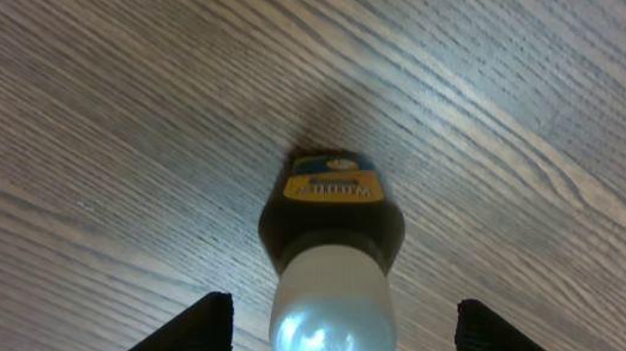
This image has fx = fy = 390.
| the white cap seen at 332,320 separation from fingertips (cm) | 1.2 |
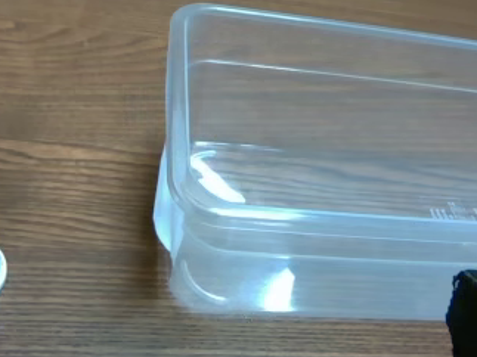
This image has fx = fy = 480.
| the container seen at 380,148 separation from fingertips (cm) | 25.4 |
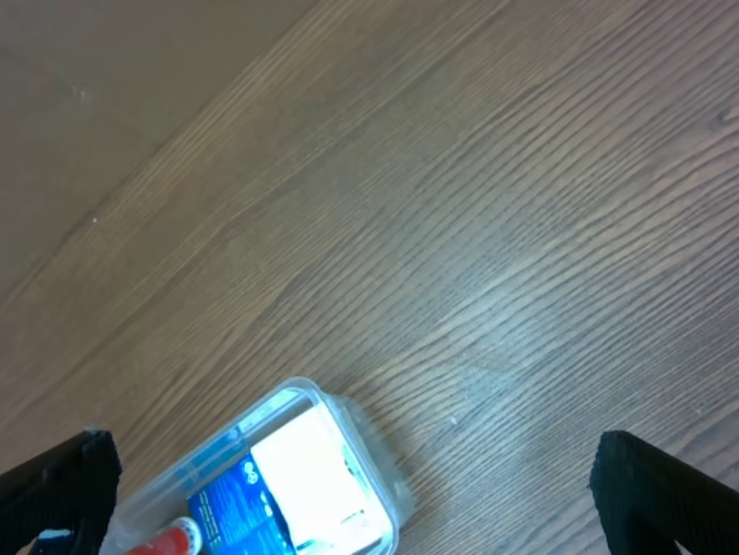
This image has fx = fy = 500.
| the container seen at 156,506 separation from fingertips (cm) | 41.8 |
